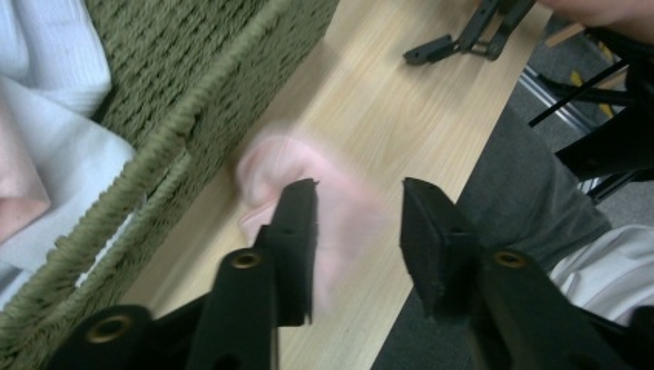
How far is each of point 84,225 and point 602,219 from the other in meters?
0.513

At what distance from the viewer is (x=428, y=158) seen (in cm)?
28.4

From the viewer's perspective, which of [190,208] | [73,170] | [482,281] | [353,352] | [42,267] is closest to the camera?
[482,281]

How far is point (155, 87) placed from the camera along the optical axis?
21.9 cm

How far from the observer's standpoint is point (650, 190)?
138.5cm

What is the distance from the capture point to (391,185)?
27.0 cm

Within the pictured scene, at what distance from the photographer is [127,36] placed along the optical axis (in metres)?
0.218

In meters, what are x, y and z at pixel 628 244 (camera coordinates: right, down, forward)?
(0.329, 0.065, 0.363)

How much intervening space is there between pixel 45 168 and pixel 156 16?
0.400ft

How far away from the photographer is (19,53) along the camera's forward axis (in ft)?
0.598

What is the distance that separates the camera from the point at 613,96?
42.66 inches

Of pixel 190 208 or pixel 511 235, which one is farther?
pixel 511 235

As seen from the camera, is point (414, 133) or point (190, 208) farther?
point (414, 133)

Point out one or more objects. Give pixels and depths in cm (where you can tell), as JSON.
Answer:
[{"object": "basket", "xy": [156, 154], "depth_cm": 10.8}, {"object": "blurred pink cloth", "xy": [309, 176]}]

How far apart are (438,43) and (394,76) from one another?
0.042 m

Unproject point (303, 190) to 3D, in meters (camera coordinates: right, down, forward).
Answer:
(-0.008, 0.002, 0.105)

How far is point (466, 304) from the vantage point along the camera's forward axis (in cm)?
7.8

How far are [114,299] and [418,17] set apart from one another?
318 millimetres
